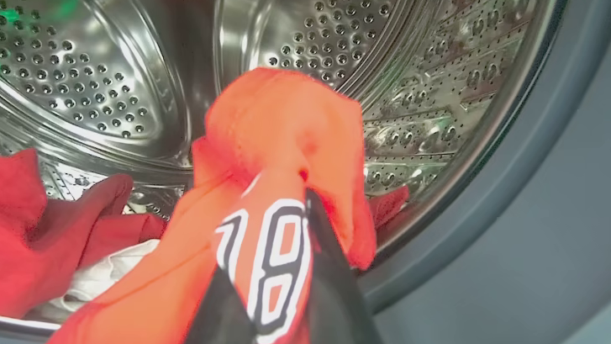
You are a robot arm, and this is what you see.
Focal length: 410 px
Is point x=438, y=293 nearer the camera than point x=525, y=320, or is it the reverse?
Point x=525, y=320
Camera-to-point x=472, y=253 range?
14 cm
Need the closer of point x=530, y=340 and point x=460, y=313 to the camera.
Point x=530, y=340
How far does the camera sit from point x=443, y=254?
15 cm
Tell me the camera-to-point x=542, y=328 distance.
11 cm
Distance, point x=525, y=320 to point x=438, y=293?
3 cm
